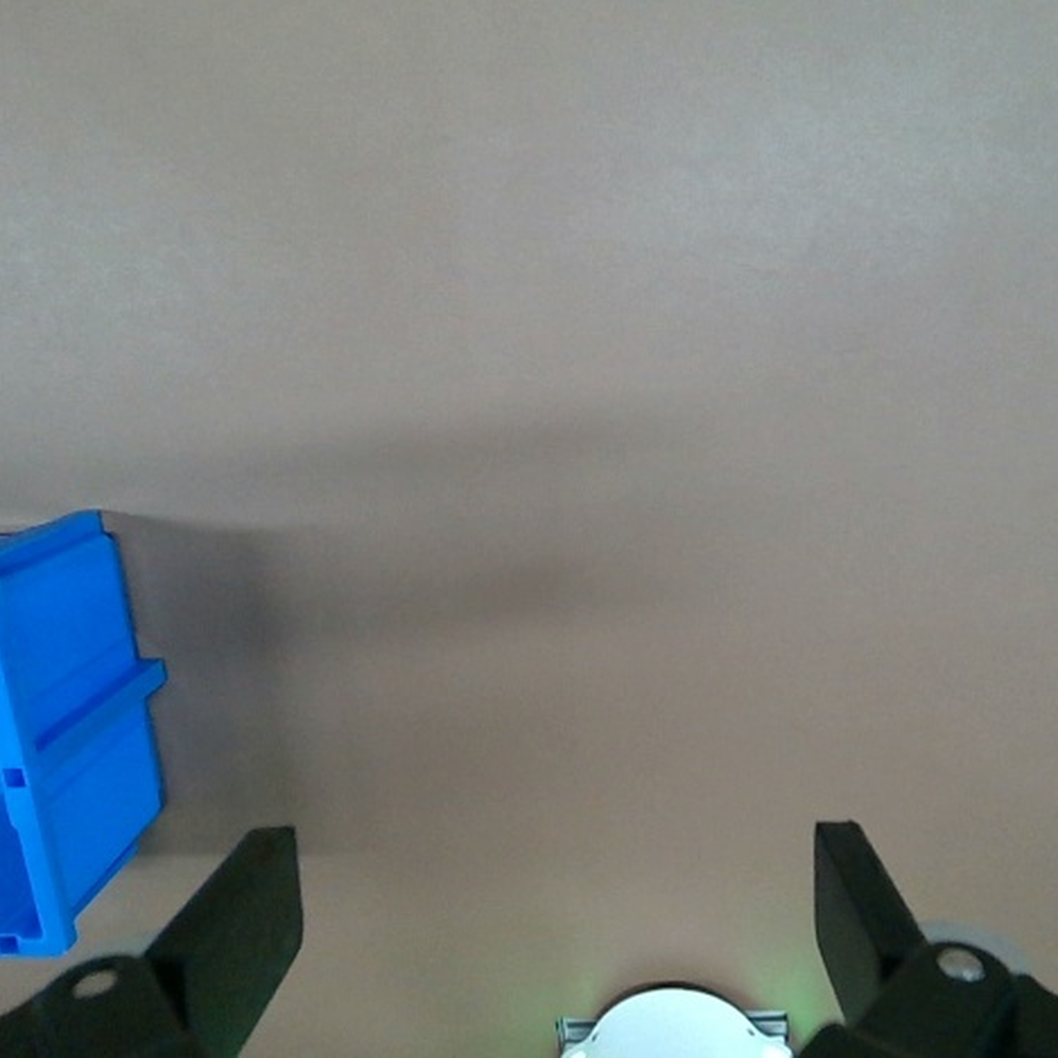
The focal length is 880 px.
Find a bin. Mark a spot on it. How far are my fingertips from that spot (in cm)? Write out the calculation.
Where the fingertips would meet: at (557, 837), depth ≈ 16.4 cm
Bin: at (23, 720), depth ≈ 50.4 cm
Ahead = object depth − fingertip depth = 50.4 − 16.4 = 34.0 cm
Right of the fingertips ≈ -33.3 cm
Down from the fingertips ≈ 5.7 cm
Straight-line distance = √(ahead² + right² + down²) = √(34.0² + (-33.3)² + 5.7²) = 47.9 cm
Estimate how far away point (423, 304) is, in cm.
57.2
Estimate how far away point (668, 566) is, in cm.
61.0
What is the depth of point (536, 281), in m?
0.56
